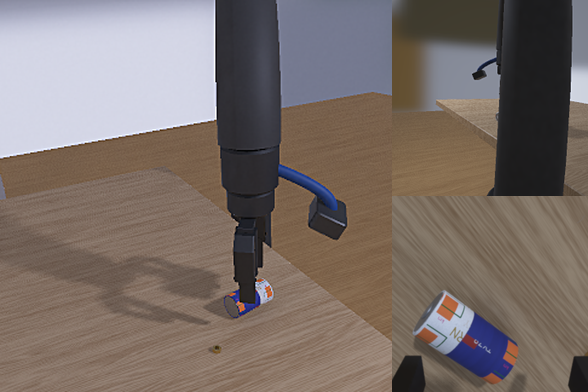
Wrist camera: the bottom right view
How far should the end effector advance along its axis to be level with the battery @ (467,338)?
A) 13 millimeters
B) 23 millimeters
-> B)
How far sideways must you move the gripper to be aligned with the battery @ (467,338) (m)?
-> left: 0.016 meters
